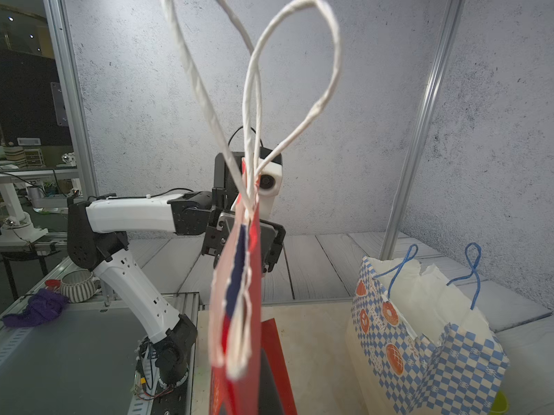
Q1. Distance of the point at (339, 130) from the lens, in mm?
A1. Roughly 731 millimeters

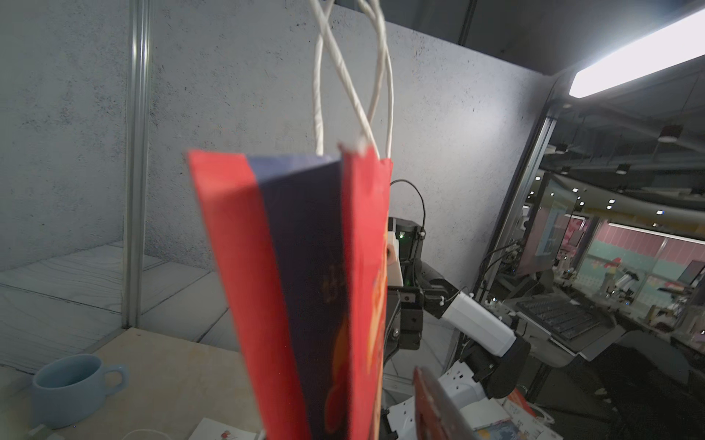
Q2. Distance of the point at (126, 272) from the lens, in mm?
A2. Roughly 670 millimeters

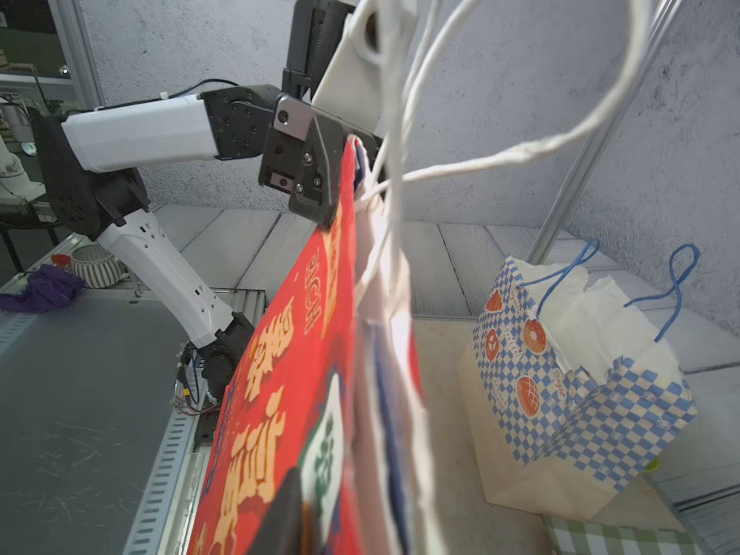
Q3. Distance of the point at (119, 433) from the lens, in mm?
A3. Roughly 429 millimeters

